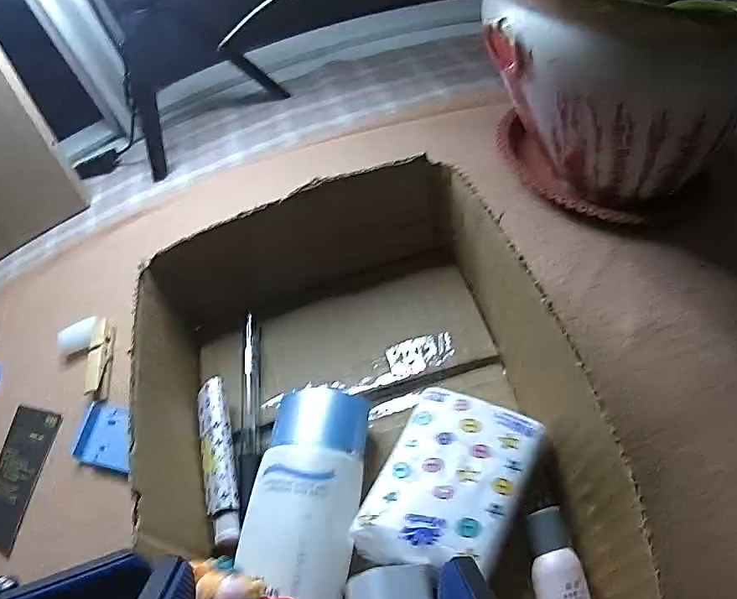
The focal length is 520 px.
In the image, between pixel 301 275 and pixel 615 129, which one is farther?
pixel 301 275

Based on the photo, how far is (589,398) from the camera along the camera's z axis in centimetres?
16.4

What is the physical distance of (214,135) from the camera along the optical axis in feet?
1.51

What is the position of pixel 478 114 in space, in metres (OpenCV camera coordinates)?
(0.087, -0.150, 0.389)

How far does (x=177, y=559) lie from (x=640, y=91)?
25.7cm

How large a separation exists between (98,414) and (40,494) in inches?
2.50

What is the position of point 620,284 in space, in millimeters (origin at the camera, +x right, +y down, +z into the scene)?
(139, -15, 265)

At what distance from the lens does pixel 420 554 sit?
16.1 cm

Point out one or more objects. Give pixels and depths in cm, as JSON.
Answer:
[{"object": "potted plant", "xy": [623, 85], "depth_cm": 20.9}, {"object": "open cardboard box", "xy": [551, 375], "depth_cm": 19.3}, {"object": "pen", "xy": [249, 372], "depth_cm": 25.9}, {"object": "patterned tube", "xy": [219, 455], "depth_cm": 21.6}, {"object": "pink bottle", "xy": [563, 598], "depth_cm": 15.2}, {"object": "black card", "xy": [18, 476], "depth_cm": 26.3}]

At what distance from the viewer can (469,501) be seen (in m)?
0.17

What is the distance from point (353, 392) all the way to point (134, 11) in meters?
0.36

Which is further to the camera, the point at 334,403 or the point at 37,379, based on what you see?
the point at 37,379

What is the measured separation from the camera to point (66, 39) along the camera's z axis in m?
0.40

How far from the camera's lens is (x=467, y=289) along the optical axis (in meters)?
0.27

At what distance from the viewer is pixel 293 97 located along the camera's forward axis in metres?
0.47

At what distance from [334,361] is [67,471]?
0.570ft

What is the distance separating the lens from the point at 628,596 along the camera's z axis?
13.6cm

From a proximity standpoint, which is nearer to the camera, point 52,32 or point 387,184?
point 387,184
